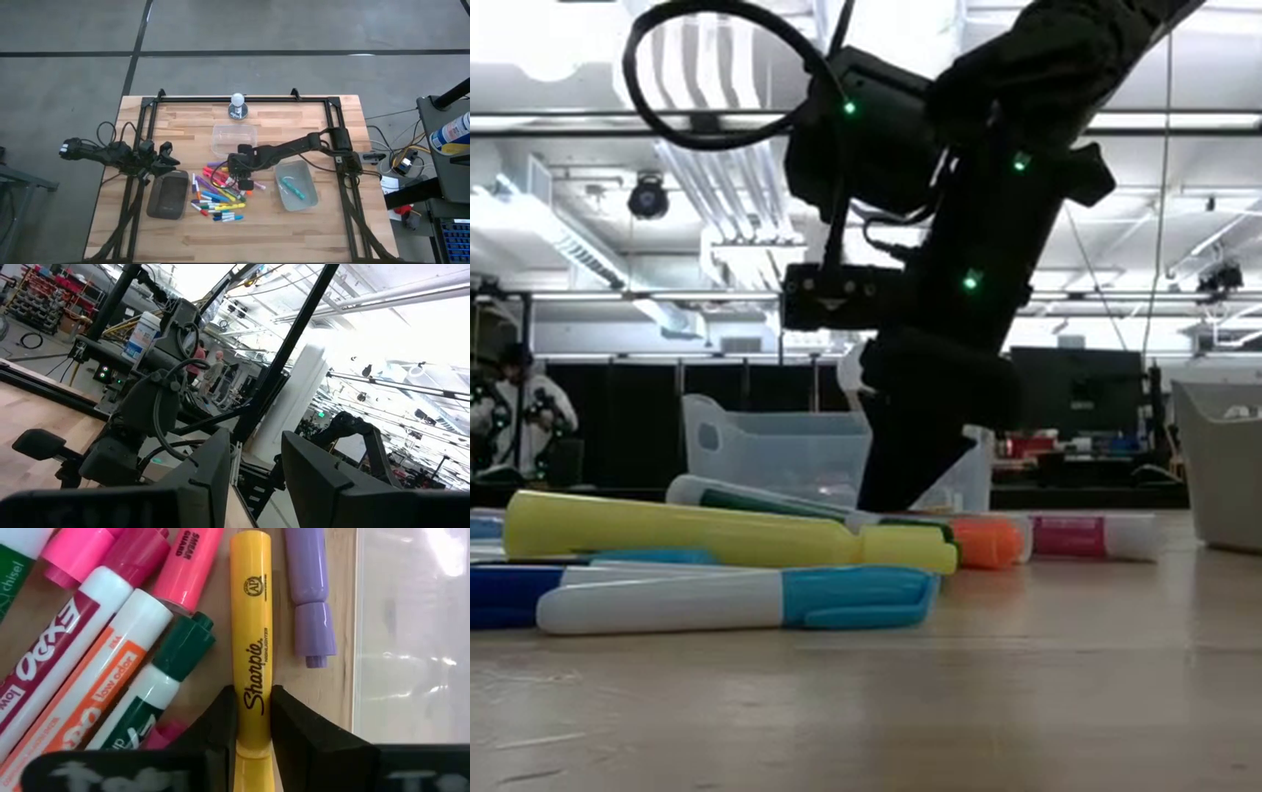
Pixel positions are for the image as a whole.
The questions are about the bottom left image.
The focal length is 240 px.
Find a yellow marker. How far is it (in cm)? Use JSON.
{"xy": [249, 638], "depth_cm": 9.4}
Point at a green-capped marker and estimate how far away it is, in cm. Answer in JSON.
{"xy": [158, 693], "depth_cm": 9.0}
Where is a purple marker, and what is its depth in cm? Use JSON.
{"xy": [308, 601], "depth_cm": 10.3}
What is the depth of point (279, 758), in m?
0.088
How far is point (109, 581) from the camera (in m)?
0.087
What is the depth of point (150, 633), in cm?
9.0
